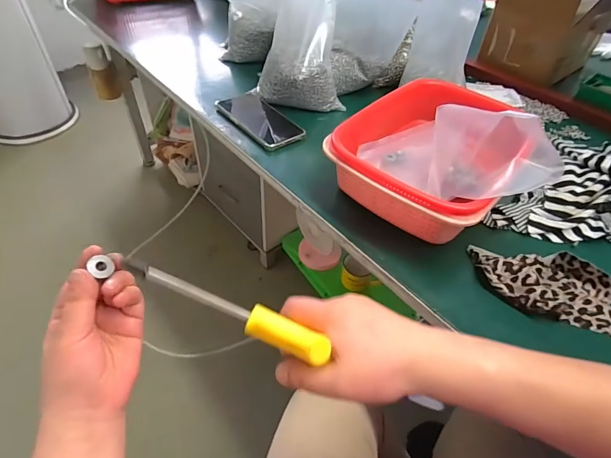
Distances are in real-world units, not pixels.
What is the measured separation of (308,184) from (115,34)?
76.5 cm

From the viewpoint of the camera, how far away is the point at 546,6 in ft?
2.265

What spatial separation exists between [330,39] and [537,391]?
57.3 centimetres

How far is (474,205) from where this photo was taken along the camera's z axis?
37.9 centimetres

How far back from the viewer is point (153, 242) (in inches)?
53.52

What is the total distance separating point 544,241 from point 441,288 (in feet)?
0.576

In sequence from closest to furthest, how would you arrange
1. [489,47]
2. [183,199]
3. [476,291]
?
[476,291], [489,47], [183,199]

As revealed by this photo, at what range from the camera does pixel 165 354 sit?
39.26 inches

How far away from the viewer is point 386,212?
17.76 inches

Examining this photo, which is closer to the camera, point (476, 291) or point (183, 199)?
point (476, 291)

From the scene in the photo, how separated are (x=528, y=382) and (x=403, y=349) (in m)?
0.081

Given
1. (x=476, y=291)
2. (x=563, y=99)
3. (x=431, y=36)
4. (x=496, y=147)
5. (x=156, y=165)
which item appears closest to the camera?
(x=476, y=291)

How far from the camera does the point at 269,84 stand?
634mm

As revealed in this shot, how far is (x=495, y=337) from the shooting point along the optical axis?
1.185 feet

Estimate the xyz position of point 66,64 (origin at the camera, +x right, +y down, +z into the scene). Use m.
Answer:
(-1.224, -0.853, 1.869)

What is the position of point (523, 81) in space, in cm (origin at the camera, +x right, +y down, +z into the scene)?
(50.2, -34.0, 78.2)

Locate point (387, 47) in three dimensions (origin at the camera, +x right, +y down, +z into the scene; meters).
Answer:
(0.153, -0.339, 0.642)

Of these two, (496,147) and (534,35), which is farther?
(534,35)

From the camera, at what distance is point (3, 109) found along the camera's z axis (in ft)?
5.182

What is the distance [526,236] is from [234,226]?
3.263ft

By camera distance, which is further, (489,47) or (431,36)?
(489,47)

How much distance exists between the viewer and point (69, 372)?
0.274m

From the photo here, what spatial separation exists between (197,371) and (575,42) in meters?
1.224
